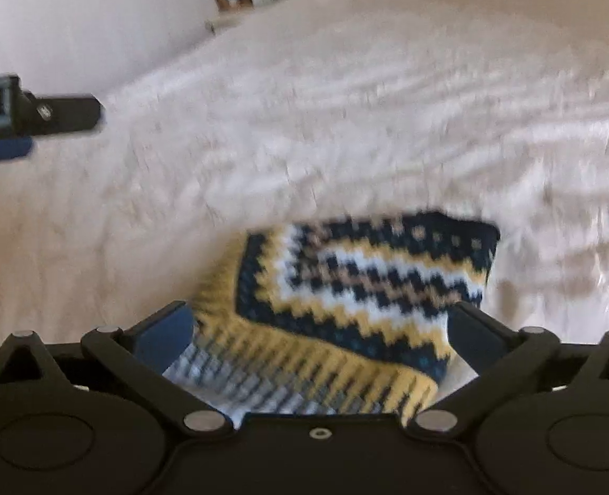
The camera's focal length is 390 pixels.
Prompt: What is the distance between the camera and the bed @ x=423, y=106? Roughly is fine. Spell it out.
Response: Fifty-two centimetres

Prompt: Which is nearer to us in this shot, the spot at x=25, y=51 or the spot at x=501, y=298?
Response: The spot at x=501, y=298

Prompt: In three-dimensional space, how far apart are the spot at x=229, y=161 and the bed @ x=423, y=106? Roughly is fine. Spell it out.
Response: Twenty-nine centimetres

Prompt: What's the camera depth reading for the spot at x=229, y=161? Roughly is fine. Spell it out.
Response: Fifty-three centimetres

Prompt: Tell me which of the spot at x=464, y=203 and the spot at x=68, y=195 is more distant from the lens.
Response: The spot at x=68, y=195

